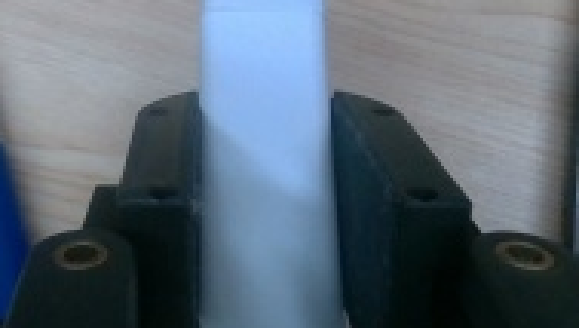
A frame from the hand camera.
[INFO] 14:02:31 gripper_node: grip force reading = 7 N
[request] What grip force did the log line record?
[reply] The log recorded a grip force of 7 N.
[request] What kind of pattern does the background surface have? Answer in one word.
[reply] Woodgrain
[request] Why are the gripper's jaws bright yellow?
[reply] They aren't yellow; they're black.
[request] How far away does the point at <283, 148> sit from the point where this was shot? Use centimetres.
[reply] 9.6 centimeters
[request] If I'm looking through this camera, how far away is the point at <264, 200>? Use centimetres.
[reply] 9.3 centimeters
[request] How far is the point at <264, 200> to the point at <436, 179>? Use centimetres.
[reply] 2.4 centimeters
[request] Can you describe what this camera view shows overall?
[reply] Two dark gripper jaws sit on either side of a long, smooth, pale object. Behind them is a light wood-look surface, and there is something blue at the left edge of the view.
